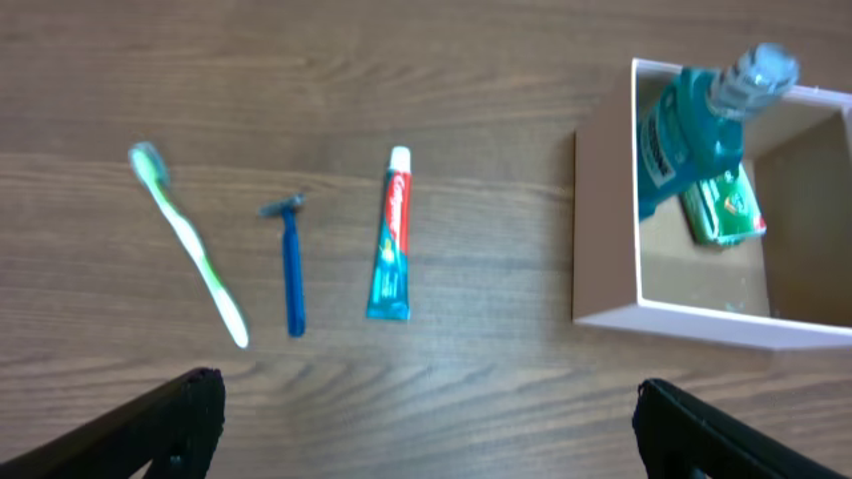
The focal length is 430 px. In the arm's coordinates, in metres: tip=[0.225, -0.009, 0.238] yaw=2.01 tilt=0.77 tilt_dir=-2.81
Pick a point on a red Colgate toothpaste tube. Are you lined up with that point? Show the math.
Red Colgate toothpaste tube: at (389, 292)
Spot straight below the gripper: (390, 380)
Offset right in the picture ≈ -0.003 m
Offset up in the picture ≈ 0.068 m
Picture right, in the arm's axes = (cos(yaw), sin(yaw)) = (cos(2.01), sin(2.01)) = (-0.425, 0.905)
Picture up, in the arm's axes = (-sin(yaw), cos(yaw)) = (-0.905, -0.425)
Move = offset right * picture right + offset up * picture up = -0.003 * (-0.425, 0.905) + 0.068 * (-0.905, -0.425) = (-0.060, -0.032) m
New position = tip + move = (0.225, -0.009) + (-0.060, -0.032) = (0.165, -0.041) m
Distance to move = sqrt((-0.060)^2 + (-0.032)^2) = 0.068 m
Lined up (within 0.02 m)? 0.068 >= 0.02, so no
